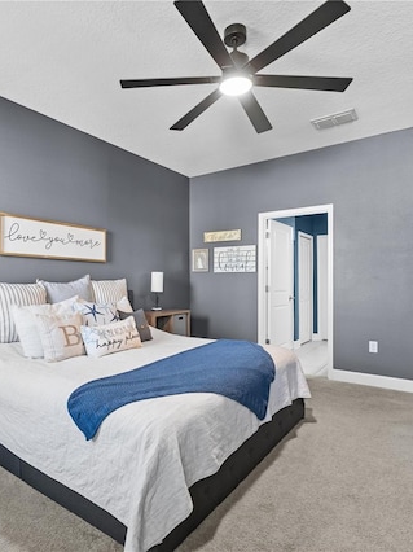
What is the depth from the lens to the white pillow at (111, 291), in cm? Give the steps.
Edges: (92, 291), (127, 291)
Physical span across the line of sight ~ 38.0 cm
Span in the image = 127 - 92 = 35 px
Focal length ~ 340 px
Depth = focal length * physical span / span in the image = 340 * 38.0 / 35 = 369.1 cm
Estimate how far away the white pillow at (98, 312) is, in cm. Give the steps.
Edges: (74, 309), (118, 316)
Physical span across the line of sight ~ 36.4 cm
Span in the image = sqrt((118 - 74)**2 + (316 - 309)**2) = 45 px
Depth = focal length * physical span / span in the image = 340 * 36.4 / 45 = 275.0 cm
